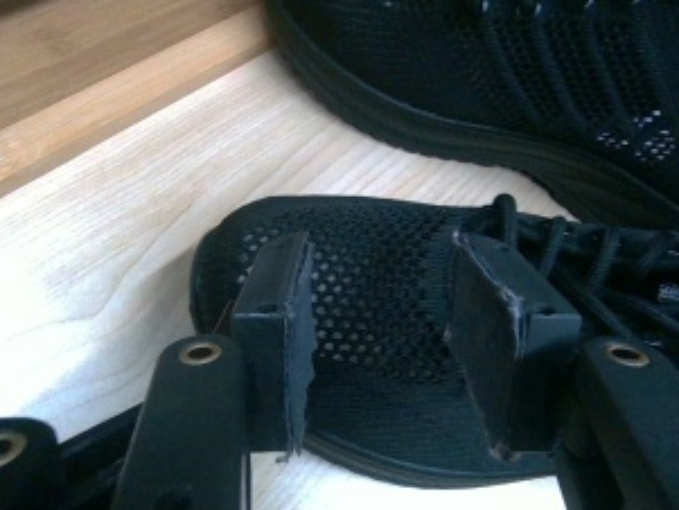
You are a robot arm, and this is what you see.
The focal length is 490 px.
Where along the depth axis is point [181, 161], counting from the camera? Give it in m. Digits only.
0.221
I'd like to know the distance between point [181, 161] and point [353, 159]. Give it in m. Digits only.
0.080
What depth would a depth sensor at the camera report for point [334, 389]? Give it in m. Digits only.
0.149
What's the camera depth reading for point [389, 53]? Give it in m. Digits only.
0.215
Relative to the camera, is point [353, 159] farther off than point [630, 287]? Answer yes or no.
yes
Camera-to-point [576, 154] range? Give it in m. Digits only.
0.224
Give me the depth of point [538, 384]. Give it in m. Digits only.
0.077
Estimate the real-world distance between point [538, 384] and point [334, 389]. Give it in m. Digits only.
0.082
